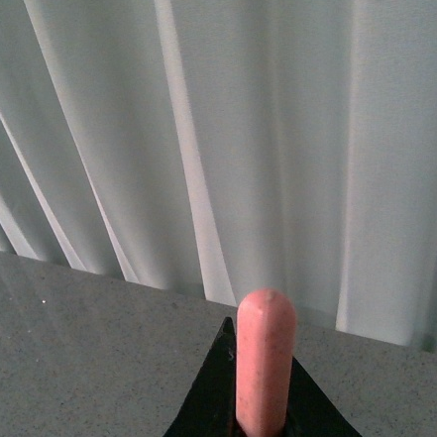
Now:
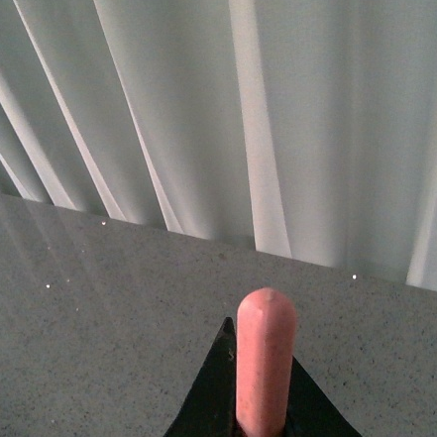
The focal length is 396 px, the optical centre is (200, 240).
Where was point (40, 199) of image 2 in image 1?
[3, 249]
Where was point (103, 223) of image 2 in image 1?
[64, 273]
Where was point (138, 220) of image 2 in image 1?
[97, 270]
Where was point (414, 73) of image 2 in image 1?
[324, 155]
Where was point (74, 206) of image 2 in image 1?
[37, 256]
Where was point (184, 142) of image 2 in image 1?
[137, 203]
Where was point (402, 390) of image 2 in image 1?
hidden
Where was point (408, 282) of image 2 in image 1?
[337, 328]
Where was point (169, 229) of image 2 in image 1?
[127, 279]
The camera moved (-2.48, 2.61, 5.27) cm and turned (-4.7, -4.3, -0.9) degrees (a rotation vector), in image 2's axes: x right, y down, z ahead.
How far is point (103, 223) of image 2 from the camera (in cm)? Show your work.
Same point in image 1: (64, 273)
Lens distortion: small
With the camera's turn undone = (64, 273) rotated by (4.7, 4.3, 0.9) degrees = (97, 238)
Shift in y = 238 − 223 = 15 px
Pixels from centre = 238 − 240 = -2 px
Depth = (focal length × move down − pixels from centre × move ahead) / shift = (396 × 2.61 − (-2) × 5.27) / 15 = (1033.56 − (-10.54)) / 15 = 1044.1 / 15 = 69.6 cm
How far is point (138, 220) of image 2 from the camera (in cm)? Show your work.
Same point in image 1: (97, 270)
Lens distortion: small
With the camera's turn undone = (97, 270) rotated by (4.7, 4.3, 0.9) degrees = (128, 236)
Shift in y = 236 − 220 = 16 px
Pixels from centre = 236 − 240 = -4 px
Depth = (focal length × move down − pixels from centre × move ahead) / shift = (396 × 2.61 − (-4) × 5.27) / 16 = (1033.56 − (-21.08)) / 16 = 1054.64 / 16 = 65.9 cm
